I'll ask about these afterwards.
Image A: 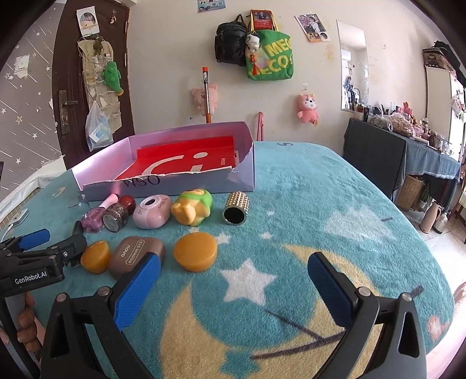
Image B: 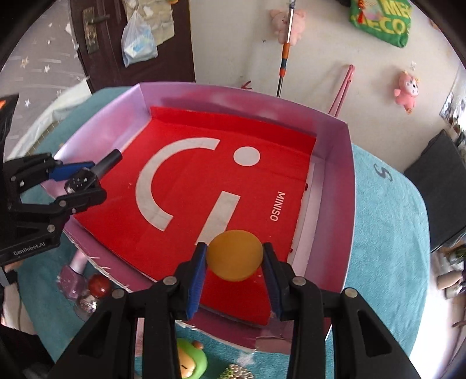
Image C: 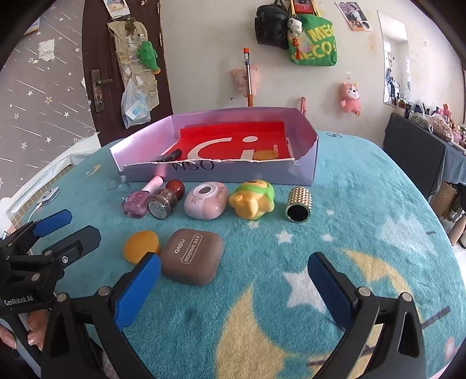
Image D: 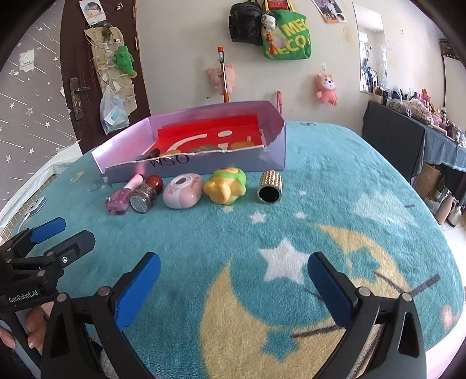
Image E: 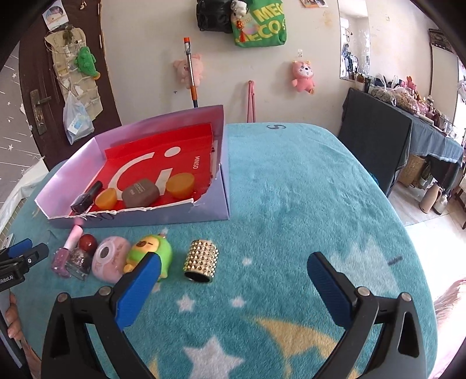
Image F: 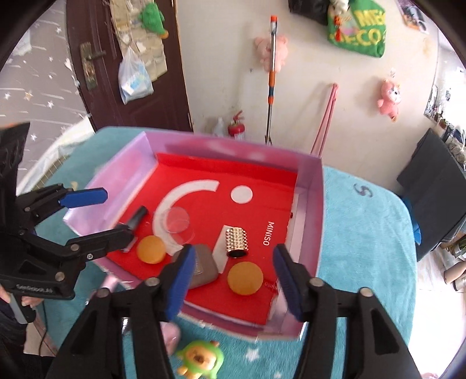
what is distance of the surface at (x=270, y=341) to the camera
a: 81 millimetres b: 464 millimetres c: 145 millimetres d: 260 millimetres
c: 145 millimetres
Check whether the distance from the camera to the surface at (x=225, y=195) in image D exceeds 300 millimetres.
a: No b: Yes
a: No
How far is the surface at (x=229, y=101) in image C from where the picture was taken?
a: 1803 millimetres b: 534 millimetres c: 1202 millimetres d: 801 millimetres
c: 1202 millimetres
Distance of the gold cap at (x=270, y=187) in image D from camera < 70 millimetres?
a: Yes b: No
b: No
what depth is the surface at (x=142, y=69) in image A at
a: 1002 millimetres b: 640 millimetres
a: 1002 millimetres
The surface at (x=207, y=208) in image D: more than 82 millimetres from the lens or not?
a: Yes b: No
a: Yes
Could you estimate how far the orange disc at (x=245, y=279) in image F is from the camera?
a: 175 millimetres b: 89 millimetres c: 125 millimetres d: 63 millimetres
a: 175 millimetres
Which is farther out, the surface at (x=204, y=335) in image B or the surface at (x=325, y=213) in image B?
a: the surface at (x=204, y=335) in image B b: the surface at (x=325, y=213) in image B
b: the surface at (x=325, y=213) in image B
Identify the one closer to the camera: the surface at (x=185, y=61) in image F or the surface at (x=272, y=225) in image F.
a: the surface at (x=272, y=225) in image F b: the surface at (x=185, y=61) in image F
a: the surface at (x=272, y=225) in image F
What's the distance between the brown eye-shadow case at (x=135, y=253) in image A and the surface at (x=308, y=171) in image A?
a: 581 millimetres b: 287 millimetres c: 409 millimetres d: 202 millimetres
b: 287 millimetres
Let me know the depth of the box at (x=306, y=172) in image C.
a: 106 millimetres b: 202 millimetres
b: 202 millimetres
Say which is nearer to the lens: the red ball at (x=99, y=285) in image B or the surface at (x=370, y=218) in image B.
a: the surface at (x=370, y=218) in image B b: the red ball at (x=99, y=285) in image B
b: the red ball at (x=99, y=285) in image B
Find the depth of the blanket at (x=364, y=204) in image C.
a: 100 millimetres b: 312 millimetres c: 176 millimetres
c: 176 millimetres
